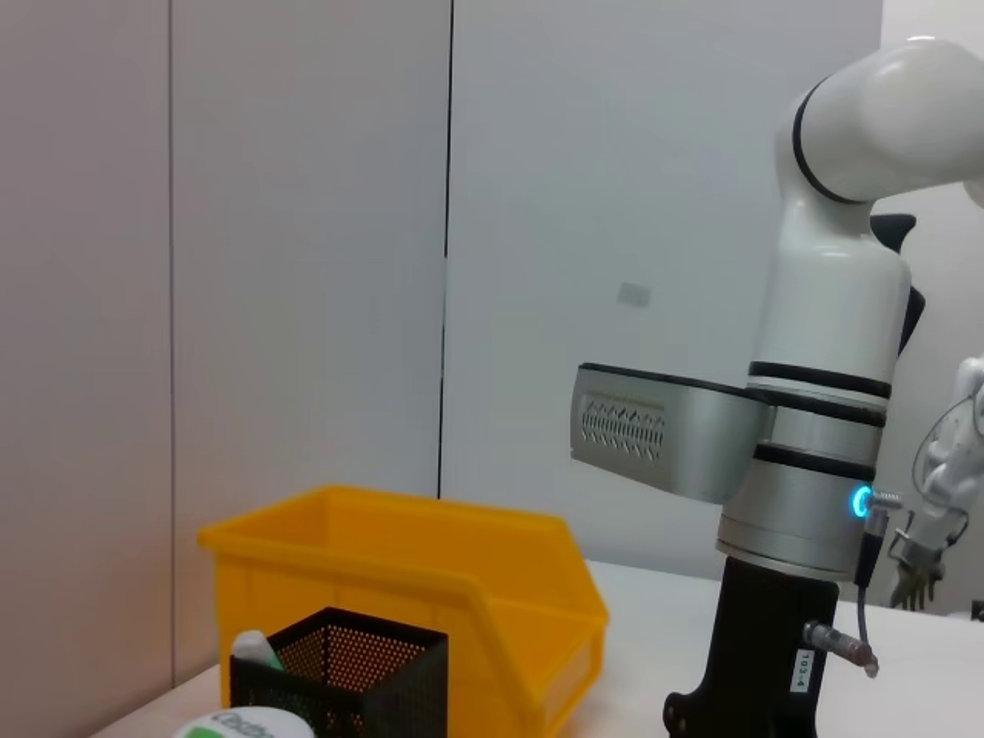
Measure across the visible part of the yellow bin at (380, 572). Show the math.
Physical size ~ 23.2 cm
Edge pixels: (218, 585), (601, 641)
Size in the image = sqrt((601 - 218)**2 + (641 - 585)**2) = 387 px
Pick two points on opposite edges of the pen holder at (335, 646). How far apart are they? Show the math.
Physical size ~ 9.5 cm
Edge pixels: (231, 673), (446, 673)
Size in the image = 446 - 231 = 215 px
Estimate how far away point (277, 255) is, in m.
0.686
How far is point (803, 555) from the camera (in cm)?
40.1
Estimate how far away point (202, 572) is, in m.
0.641
